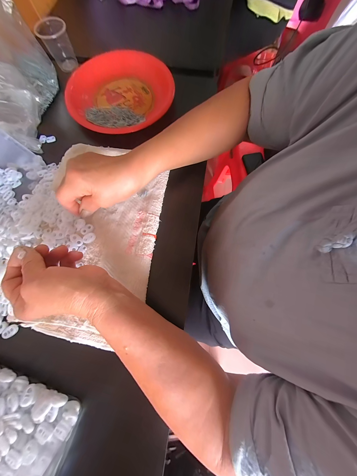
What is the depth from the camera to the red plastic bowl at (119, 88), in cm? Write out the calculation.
Opposite edges: (64, 91), (175, 91)
Actual size parallel to the image plane ≈ 23.4 cm
Size in pixels = 175 - 64 = 111 px
Focal length ≈ 170 px
Distance = focal length * actual size / size in pixels = 170 * 23.4 / 111 = 35.8 cm
